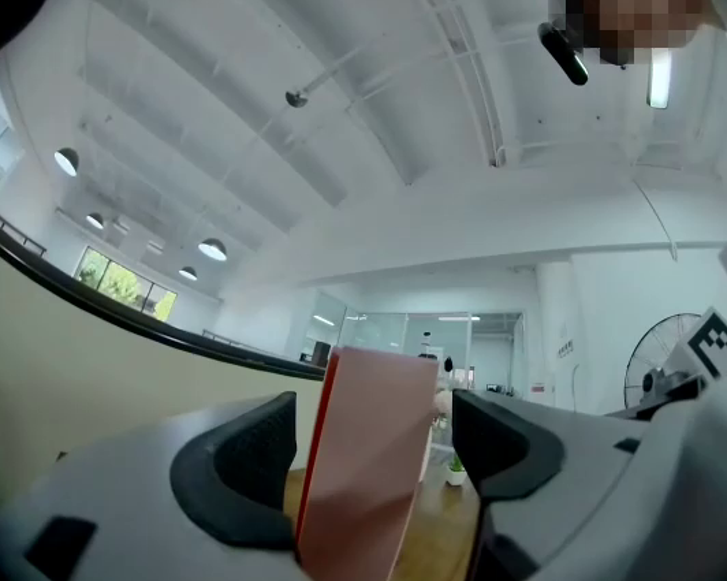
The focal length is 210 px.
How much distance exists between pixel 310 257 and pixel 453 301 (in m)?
2.561

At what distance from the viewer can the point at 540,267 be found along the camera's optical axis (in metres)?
2.496

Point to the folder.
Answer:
(365, 469)

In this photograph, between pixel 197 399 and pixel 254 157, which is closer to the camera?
pixel 197 399

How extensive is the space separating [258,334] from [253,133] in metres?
3.356

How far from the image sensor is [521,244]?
4.791ft

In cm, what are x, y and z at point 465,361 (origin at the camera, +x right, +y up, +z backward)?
(167.5, -118.6, -307.7)

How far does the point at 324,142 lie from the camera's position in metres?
2.501

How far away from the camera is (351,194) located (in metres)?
3.287

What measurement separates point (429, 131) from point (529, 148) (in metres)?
1.164

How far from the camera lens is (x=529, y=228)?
57.39 inches

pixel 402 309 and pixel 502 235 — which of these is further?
pixel 402 309

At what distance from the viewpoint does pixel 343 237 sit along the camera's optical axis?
295.8 cm

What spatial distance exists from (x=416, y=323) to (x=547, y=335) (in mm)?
2257

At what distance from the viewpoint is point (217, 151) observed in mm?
2677

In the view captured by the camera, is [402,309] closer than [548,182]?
No

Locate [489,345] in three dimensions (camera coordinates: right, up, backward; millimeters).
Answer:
(2625, -1150, -3778)

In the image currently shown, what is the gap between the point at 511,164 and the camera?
5.740ft
